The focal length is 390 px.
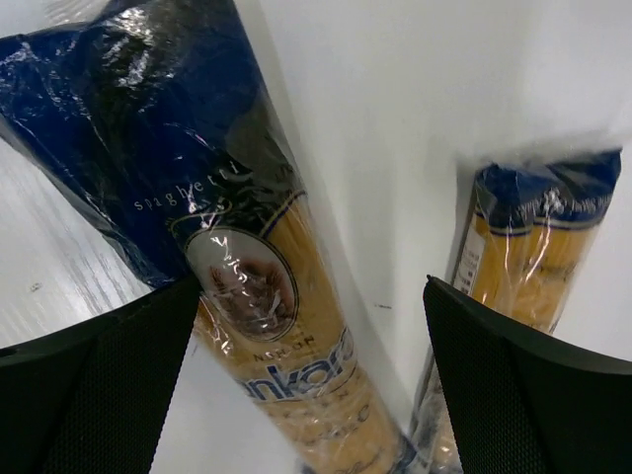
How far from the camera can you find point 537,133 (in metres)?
0.184

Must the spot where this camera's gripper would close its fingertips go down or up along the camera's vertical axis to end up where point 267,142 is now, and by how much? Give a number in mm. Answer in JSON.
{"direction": "up", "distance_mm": 49}

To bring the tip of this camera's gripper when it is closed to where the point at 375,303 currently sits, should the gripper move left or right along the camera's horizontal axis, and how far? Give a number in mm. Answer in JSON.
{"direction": "right", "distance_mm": 33}

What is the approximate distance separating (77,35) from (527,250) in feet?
0.595

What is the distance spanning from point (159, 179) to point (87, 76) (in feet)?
0.106

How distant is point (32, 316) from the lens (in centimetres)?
16.2

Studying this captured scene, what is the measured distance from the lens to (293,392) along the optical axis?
174 millimetres

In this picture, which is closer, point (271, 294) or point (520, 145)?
point (271, 294)

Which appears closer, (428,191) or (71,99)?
(71,99)

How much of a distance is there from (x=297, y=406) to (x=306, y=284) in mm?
68

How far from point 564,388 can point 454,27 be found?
0.138 meters

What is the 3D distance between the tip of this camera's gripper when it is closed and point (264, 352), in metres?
0.036

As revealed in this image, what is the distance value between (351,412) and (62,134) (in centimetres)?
17.1

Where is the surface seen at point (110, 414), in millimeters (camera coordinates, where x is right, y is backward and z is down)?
(-50, -90, 42)

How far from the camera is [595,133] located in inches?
7.61

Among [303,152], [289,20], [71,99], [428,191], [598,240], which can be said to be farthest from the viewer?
[598,240]

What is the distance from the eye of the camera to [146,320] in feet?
0.355

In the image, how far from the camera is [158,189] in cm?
11.9

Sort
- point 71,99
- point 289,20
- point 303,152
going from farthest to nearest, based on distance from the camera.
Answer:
point 303,152, point 289,20, point 71,99

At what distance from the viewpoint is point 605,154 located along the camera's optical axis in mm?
184

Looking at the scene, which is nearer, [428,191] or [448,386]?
[448,386]

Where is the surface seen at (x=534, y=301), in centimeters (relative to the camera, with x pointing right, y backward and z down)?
(10.4, -19.1, 3.3)

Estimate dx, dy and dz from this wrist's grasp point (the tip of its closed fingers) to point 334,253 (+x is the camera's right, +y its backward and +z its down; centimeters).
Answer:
(1.0, -3.8, -1.0)

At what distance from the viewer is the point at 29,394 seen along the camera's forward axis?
0.215 ft

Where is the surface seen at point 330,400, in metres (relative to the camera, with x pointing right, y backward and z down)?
(0.003, -0.185, 0.079)

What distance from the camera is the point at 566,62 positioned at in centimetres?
17.0
